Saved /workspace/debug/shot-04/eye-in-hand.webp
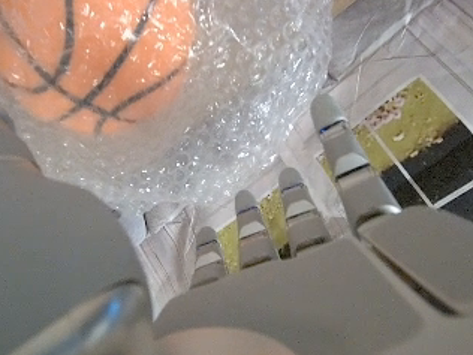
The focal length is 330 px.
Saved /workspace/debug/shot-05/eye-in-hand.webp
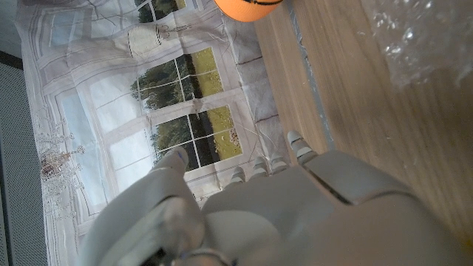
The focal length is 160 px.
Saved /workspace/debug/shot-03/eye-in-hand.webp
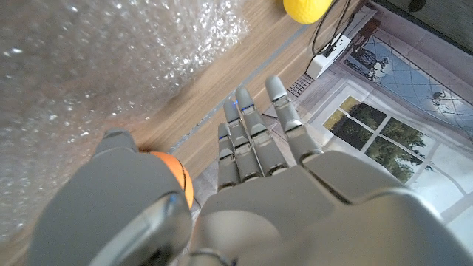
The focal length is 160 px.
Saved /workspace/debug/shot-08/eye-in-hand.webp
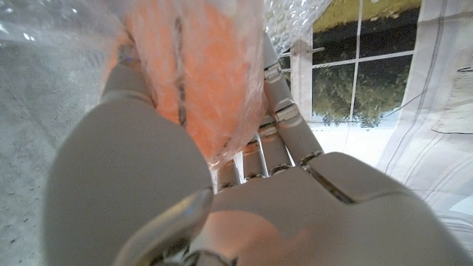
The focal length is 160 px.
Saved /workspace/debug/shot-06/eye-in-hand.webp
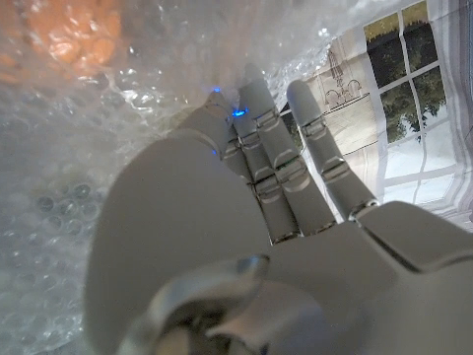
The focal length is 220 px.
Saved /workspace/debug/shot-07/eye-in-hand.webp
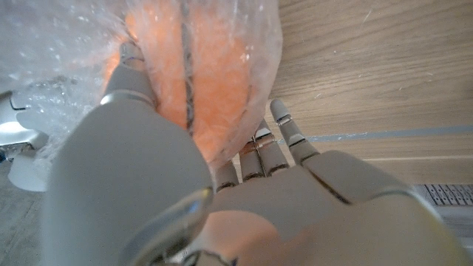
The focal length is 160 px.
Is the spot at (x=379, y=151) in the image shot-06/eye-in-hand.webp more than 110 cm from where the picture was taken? No.
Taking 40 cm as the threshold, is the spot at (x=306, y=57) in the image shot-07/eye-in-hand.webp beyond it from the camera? No.
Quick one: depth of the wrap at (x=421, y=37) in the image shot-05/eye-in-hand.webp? 9.4 cm.
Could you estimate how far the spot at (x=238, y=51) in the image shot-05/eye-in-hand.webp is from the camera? 54.0 cm.
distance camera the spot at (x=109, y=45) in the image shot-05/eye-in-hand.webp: 57.8 cm.
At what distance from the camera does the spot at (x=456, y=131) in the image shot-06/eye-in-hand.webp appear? 47.2 cm.
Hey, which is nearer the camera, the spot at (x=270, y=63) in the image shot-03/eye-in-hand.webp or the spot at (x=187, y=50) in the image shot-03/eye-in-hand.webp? The spot at (x=187, y=50) in the image shot-03/eye-in-hand.webp.
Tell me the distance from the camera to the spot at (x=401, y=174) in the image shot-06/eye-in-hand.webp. 52.8 cm.
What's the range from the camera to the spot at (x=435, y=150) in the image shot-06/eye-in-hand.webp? 47.9 cm.
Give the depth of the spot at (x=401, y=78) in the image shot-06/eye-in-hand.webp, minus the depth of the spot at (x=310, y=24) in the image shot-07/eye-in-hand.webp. 31.8 cm.
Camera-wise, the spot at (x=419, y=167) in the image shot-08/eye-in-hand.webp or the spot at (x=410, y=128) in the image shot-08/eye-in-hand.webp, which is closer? The spot at (x=410, y=128) in the image shot-08/eye-in-hand.webp.
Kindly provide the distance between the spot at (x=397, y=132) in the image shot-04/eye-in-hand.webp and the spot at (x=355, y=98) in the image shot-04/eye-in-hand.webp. 6.8 cm.
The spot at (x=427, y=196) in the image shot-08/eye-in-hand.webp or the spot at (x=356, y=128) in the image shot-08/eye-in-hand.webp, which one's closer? The spot at (x=356, y=128) in the image shot-08/eye-in-hand.webp.
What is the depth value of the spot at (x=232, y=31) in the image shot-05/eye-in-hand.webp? 55.6 cm.
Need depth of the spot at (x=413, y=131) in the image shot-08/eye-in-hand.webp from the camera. 32.1 cm.
